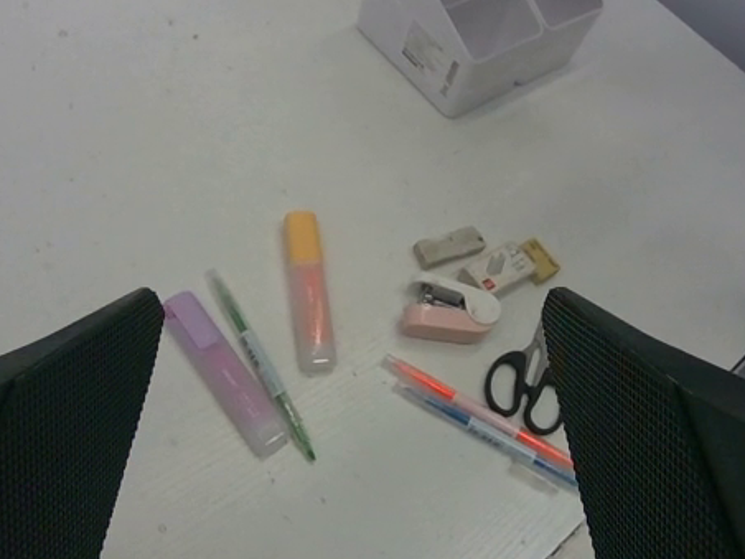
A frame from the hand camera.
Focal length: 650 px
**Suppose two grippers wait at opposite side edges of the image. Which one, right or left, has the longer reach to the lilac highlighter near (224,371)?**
right

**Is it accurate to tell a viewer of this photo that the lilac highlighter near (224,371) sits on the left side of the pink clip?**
yes

